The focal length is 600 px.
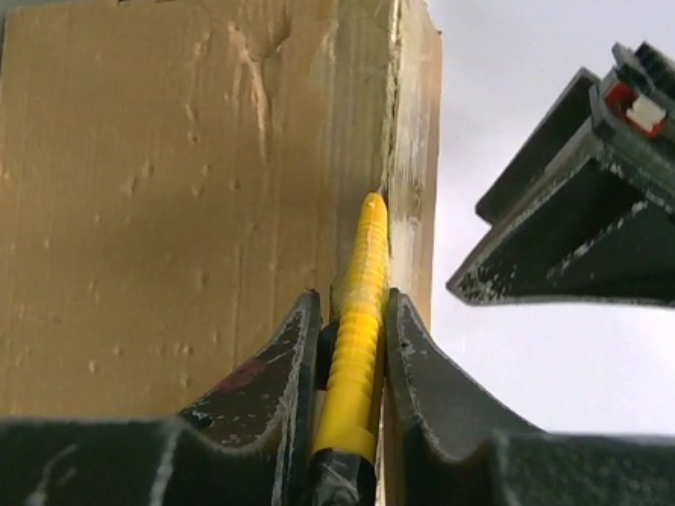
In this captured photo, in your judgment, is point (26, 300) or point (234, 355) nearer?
point (234, 355)

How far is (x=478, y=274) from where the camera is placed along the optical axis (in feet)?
0.67

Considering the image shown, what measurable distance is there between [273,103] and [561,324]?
613 millimetres

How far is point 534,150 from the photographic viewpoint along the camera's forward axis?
0.848ft

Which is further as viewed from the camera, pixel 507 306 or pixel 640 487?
pixel 507 306

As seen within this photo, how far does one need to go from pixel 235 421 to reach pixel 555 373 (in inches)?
28.11

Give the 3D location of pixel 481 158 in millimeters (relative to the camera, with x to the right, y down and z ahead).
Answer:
(188, -124, 762)

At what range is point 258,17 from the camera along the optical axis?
207 mm

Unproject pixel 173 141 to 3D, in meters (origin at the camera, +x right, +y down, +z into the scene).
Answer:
(-0.062, -0.042, 0.226)

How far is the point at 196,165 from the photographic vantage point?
0.22 m

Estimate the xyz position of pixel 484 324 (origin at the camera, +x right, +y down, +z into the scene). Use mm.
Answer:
(190, 92, 761)

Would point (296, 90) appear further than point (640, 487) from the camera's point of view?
Yes

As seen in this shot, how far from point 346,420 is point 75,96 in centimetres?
21.8

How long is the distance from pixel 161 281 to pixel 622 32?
0.68 metres

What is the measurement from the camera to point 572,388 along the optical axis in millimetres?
714

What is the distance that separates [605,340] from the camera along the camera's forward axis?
27.48 inches

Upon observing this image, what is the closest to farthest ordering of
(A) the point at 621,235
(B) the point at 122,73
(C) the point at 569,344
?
(A) the point at 621,235
(B) the point at 122,73
(C) the point at 569,344

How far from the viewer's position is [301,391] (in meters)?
0.10

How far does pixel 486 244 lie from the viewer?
0.20 metres

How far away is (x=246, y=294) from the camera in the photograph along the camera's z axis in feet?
0.69

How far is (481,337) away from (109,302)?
1.965 ft

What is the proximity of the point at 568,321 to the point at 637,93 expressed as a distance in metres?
0.60

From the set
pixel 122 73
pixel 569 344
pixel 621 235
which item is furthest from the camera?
pixel 569 344
